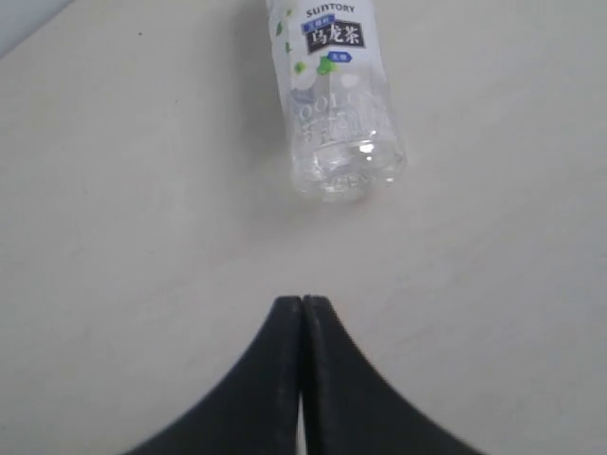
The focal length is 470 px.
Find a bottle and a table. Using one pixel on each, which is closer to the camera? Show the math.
Bottle: pixel (332, 94), depth ≈ 24.0 cm
Table: pixel (123, 237), depth ≈ 34.4 cm
Comparison: 24.0 < 34.4
Answer: bottle
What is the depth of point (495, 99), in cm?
27.5
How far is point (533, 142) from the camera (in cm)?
26.3
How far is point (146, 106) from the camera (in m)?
0.36
